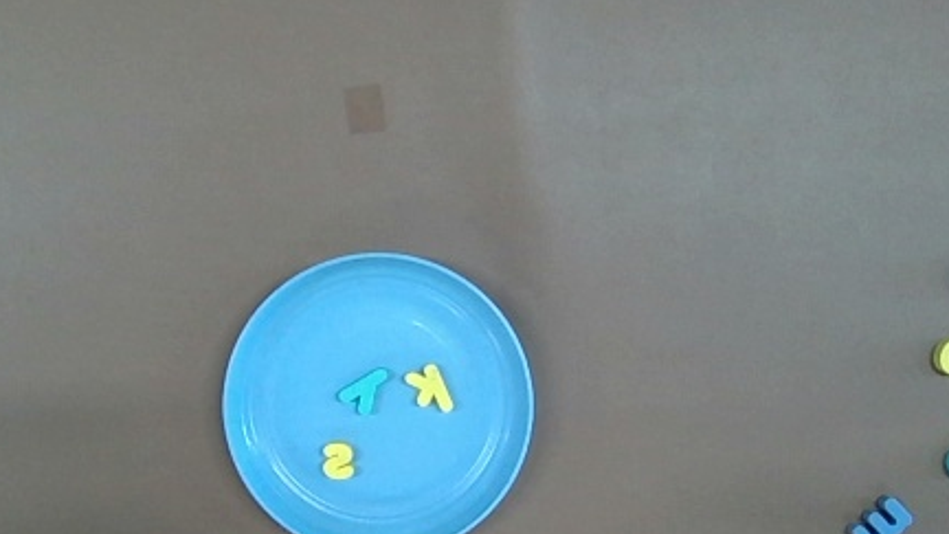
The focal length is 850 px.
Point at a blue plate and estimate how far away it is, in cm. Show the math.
Pixel: (376, 385)
Edge pixels: (225, 405), (532, 405)
Apparent size = 532 − 225 = 307 px
True size ≈ 19.7 cm
Distance = focal length × true size / apparent size = 850 × 19.7 / 307 = 54.5 cm
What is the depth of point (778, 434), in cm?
56.5
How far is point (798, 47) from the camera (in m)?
0.535
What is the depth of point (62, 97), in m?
0.545
